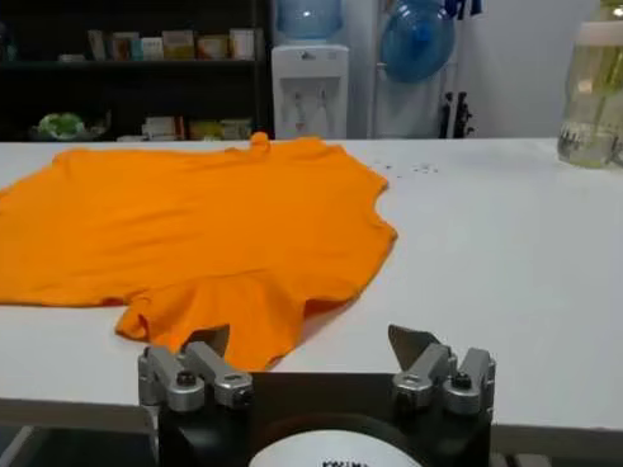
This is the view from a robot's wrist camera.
3D distance between the surface at [142, 182] and the surface at [345, 34] ... 156 cm
the surface at [420, 314] camera depth ... 33 cm
farther from viewpoint the surface at [451, 119] vs the surface at [137, 321] ... The surface at [451, 119]
